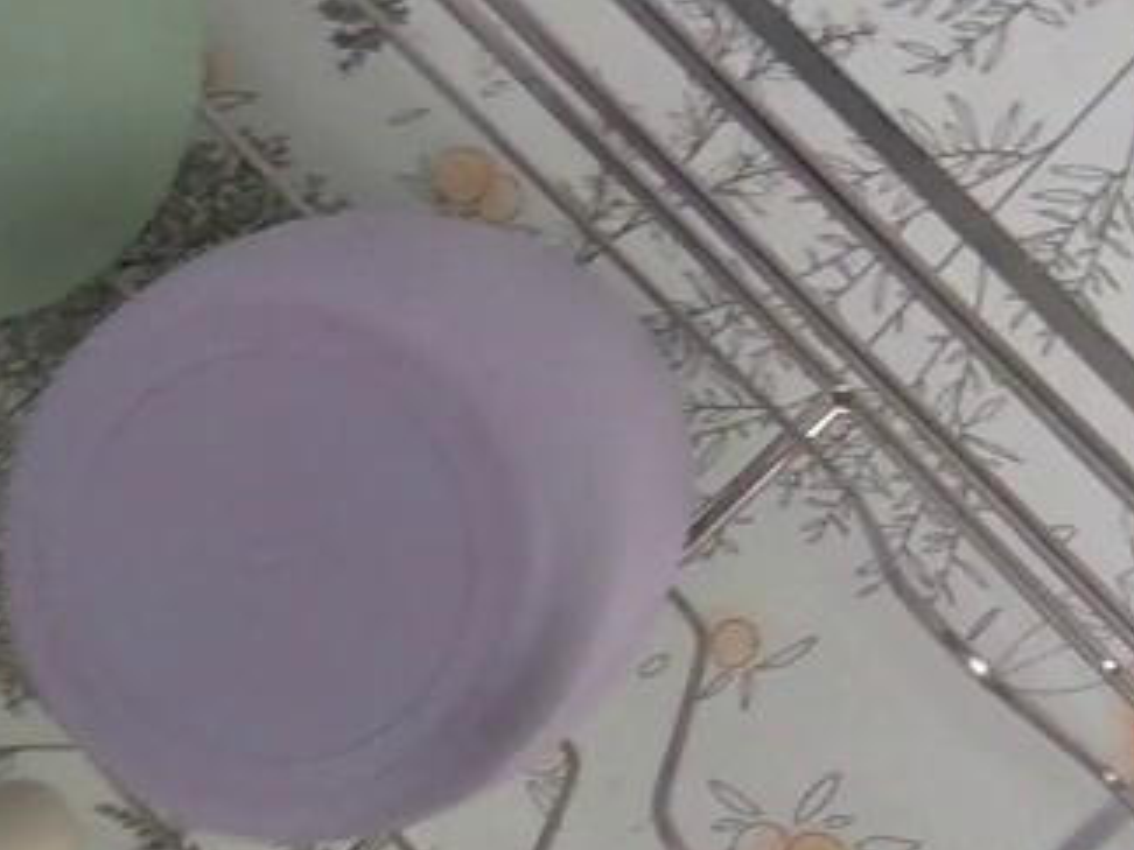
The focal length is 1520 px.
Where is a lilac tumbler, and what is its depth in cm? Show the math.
Location: (351, 452)
Edges: (159, 288), (532, 747)
Apparent span = sqrt((532 - 159)^2 + (747 - 288)^2) = 591 px
Real span ≈ 5.5 cm
Depth = focal length * real span / apparent span = 1520 * 5.5 / 591 = 14.1 cm
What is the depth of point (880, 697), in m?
0.263
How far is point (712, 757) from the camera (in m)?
0.267
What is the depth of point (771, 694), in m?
0.265
